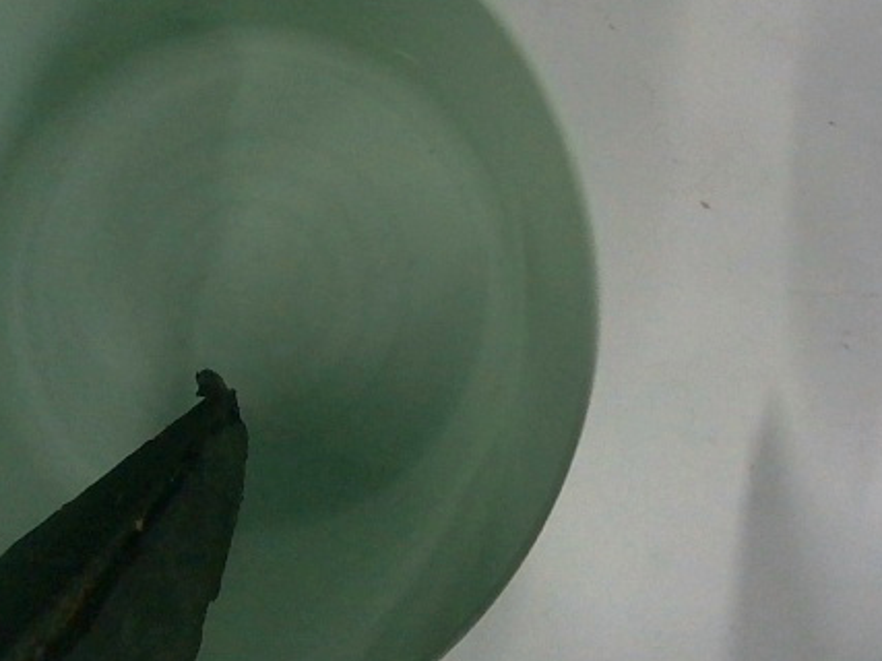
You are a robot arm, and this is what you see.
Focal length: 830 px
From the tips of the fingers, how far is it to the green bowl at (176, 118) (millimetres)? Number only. 91
